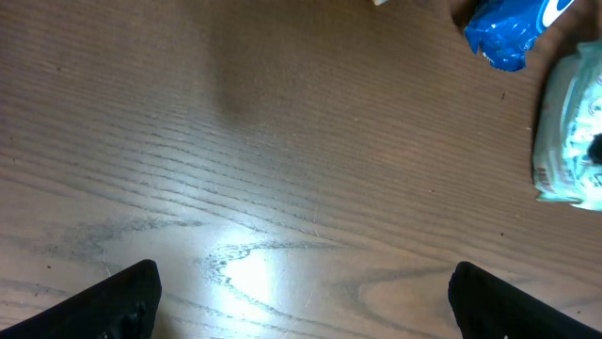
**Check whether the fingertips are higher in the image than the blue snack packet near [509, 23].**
no

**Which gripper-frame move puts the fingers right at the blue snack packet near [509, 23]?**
right 5 in; up 3 in; forward 5 in

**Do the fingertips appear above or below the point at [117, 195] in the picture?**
below

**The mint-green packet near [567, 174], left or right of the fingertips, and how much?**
right 8 in

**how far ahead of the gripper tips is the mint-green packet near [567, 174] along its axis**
~5 in

